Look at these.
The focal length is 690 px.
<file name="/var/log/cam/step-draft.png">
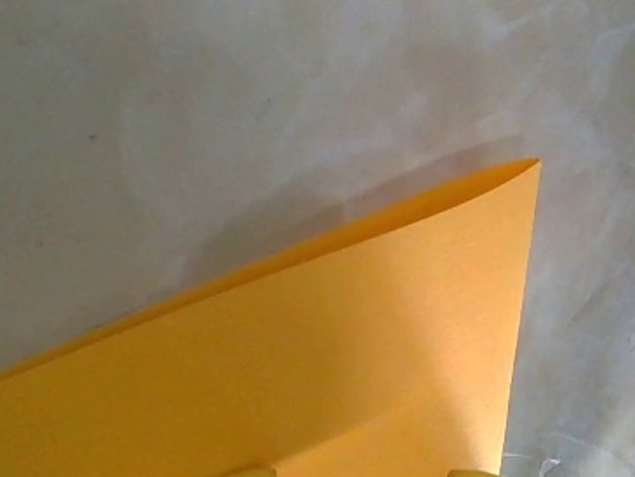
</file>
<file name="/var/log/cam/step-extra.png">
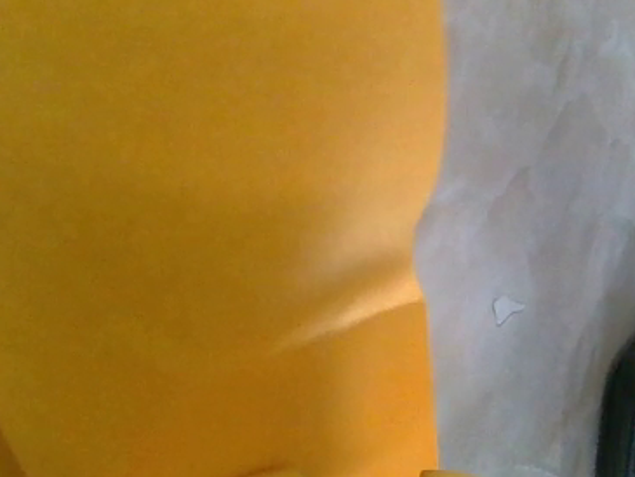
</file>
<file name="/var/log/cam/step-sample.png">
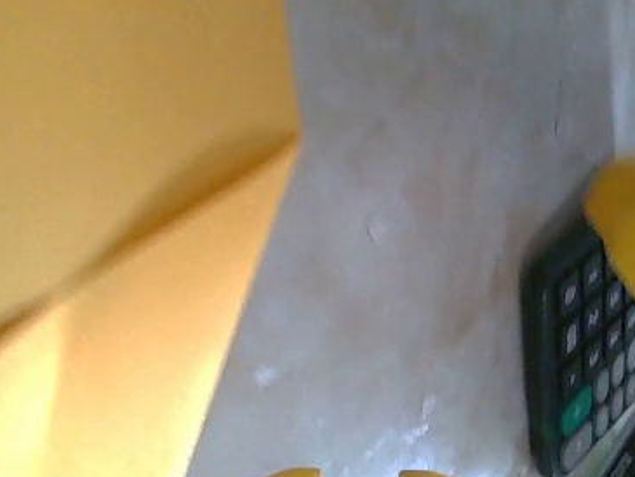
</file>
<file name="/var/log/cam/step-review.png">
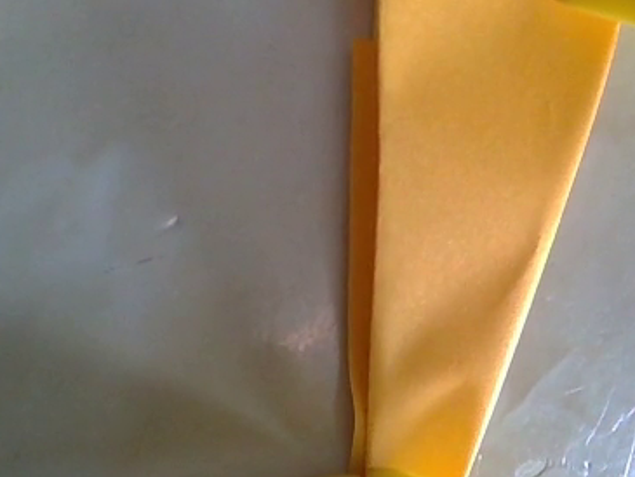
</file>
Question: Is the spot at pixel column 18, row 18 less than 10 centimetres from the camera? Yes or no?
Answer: yes

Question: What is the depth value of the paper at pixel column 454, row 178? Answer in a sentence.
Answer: Looking through the camera, the paper at pixel column 454, row 178 is about 8.6 centimetres away.

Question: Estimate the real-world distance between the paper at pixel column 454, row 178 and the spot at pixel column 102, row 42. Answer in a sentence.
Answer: The Euclidean distance from the paper at pixel column 454, row 178 to the spot at pixel column 102, row 42 measures 4.4 centimetres.

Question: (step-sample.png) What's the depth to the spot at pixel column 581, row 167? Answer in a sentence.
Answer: The spot at pixel column 581, row 167 appears at a camera distance of 29.4 centimetres.

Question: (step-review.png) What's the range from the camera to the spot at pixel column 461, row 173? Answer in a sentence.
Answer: The distance from the camera to the spot at pixel column 461, row 173 is 8.7 centimetres.

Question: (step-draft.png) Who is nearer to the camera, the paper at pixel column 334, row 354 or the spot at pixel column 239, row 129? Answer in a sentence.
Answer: In the comparison between the paper at pixel column 334, row 354 and the spot at pixel column 239, row 129, the closer to the camera is the spot at pixel column 239, row 129.

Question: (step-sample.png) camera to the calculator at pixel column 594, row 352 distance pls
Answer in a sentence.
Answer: From the lens, the calculator at pixel column 594, row 352 is about 29.2 centimetres away.

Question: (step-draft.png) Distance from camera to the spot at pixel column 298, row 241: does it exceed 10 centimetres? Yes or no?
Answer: no

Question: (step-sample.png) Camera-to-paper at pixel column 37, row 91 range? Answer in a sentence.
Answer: Looking through the camera, the paper at pixel column 37, row 91 is about 11.6 centimetres away.

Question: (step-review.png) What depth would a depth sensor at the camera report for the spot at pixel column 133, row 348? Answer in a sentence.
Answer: The z-distance from the camera to the spot at pixel column 133, row 348 is 7.5 centimetres.

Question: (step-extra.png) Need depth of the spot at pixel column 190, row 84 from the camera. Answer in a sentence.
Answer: Measured from the camera, the spot at pixel column 190, row 84 is 7.5 centimetres away.

